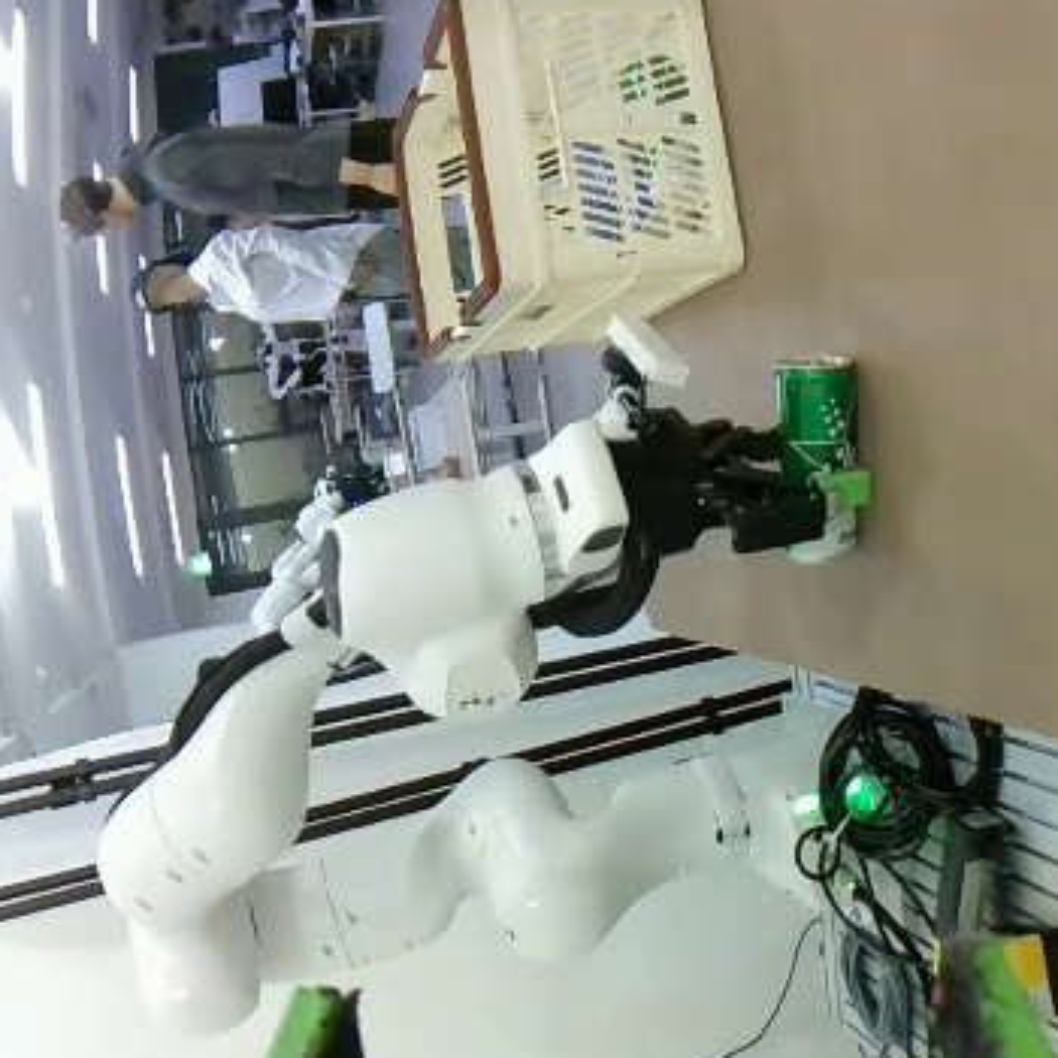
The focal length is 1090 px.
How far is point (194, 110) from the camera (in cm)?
598.6
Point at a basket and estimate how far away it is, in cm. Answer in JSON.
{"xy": [560, 143], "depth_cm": 73.3}
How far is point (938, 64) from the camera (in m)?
0.526
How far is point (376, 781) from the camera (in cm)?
168.5
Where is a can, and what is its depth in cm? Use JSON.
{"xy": [817, 385], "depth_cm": 69.1}
